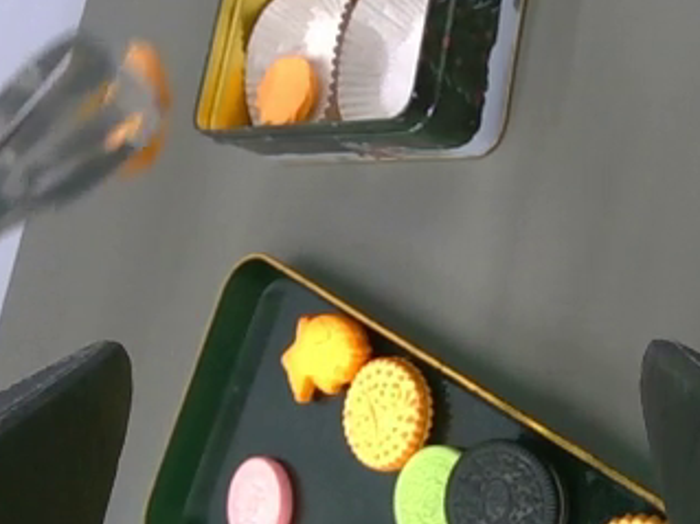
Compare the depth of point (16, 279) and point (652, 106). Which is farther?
point (16, 279)
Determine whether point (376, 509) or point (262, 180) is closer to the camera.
point (376, 509)
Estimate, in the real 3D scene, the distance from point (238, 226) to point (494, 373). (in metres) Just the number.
0.216
